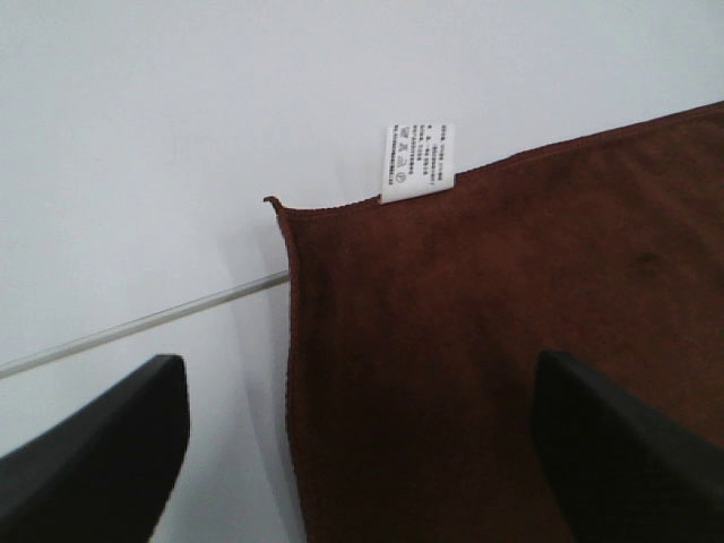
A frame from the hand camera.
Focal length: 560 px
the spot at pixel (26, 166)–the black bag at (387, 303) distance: not found
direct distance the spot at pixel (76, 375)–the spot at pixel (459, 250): 5.4 in
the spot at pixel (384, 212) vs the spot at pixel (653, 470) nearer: the spot at pixel (653, 470)
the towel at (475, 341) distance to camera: 7.4 in
